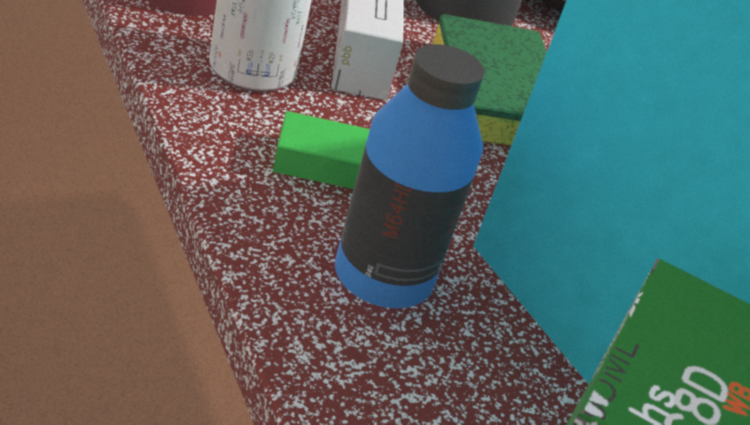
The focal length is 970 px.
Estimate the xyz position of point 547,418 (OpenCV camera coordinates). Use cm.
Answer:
(7.6, 9.1, 43.0)

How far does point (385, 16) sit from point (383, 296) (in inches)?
8.22

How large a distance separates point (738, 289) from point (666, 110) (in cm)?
7.5

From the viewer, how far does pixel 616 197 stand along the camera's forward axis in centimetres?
41.6

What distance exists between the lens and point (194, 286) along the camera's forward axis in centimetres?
159.7

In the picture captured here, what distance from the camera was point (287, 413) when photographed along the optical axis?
40.0cm

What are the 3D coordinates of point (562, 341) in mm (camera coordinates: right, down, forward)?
(89, 61, 462)

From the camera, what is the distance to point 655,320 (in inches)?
11.08

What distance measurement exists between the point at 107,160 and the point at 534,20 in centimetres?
122.5

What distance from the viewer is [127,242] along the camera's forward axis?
5.386 ft

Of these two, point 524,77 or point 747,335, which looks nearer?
point 747,335

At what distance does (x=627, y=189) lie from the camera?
40.9 cm

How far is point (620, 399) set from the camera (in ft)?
0.833

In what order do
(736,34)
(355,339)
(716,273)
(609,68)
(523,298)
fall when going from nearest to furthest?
1. (736,34)
2. (716,273)
3. (609,68)
4. (355,339)
5. (523,298)

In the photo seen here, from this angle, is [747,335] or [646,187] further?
[646,187]

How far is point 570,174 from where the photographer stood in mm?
438

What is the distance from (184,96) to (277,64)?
0.185 ft
